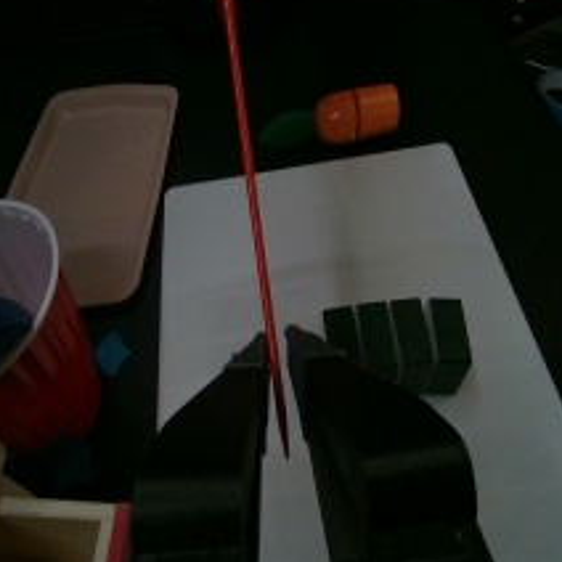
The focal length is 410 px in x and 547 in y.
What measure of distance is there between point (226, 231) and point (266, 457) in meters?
0.14

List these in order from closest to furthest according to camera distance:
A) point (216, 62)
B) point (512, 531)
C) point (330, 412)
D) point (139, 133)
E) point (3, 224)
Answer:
point (330, 412) → point (512, 531) → point (3, 224) → point (139, 133) → point (216, 62)

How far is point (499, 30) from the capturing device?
0.45 meters

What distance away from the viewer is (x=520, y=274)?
0.29m

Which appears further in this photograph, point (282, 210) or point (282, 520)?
point (282, 210)

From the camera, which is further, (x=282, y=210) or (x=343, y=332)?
(x=282, y=210)

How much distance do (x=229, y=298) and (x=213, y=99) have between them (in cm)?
19.3

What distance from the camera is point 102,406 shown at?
0.26 metres

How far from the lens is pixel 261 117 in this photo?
0.39m

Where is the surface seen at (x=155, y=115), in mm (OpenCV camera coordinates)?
(-126, -124, 404)

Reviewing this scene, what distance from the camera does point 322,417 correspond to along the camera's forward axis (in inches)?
4.03

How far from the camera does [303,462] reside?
23.6cm

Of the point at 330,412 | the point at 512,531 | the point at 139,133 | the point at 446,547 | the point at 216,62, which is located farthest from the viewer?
the point at 216,62

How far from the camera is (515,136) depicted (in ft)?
1.16

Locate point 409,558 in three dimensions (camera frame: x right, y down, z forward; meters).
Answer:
(0.022, 0.035, 0.069)

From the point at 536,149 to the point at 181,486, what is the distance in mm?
376

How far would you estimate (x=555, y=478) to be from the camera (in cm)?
22.3

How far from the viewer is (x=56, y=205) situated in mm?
355

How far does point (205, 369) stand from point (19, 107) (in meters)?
0.35

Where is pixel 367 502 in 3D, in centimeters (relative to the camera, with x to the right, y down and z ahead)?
(1.5, 2.9, 7.3)

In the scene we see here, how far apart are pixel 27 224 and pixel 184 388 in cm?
11.8

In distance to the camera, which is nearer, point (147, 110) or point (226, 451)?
point (226, 451)

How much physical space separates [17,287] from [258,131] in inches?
8.80
